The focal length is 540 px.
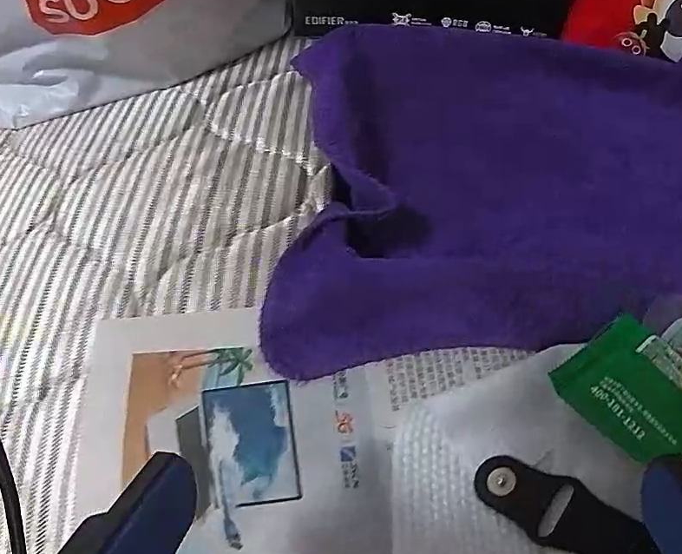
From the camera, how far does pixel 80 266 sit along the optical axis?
25.1 centimetres

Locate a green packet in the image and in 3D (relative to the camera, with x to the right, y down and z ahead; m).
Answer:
(612, 389), at (0.098, 0.041, 0.173)

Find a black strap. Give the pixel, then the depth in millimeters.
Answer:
(560,515), 165 millimeters

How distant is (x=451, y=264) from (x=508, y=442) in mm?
71

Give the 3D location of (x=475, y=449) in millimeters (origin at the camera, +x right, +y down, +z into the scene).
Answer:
(49, 64, 186)

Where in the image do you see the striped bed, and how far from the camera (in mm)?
[100,189], 284 mm

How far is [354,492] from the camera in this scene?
0.181 meters

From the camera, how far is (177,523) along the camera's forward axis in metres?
0.100

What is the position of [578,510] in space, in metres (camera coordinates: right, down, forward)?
(0.083, 0.083, 0.163)

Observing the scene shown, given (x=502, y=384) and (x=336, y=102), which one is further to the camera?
(x=336, y=102)

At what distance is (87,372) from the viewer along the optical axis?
21.3cm

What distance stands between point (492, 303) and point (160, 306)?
146mm

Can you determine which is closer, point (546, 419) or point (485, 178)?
point (546, 419)

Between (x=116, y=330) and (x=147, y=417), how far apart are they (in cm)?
4.7

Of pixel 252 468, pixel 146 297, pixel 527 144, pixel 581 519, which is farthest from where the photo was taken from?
pixel 527 144

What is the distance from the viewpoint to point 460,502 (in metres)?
0.176

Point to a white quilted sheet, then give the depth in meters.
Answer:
[455,458], 0.185 meters

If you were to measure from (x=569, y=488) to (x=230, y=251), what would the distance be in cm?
18.2

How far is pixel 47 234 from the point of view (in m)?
0.267

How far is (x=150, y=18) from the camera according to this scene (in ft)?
0.951

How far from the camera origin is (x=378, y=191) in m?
0.221
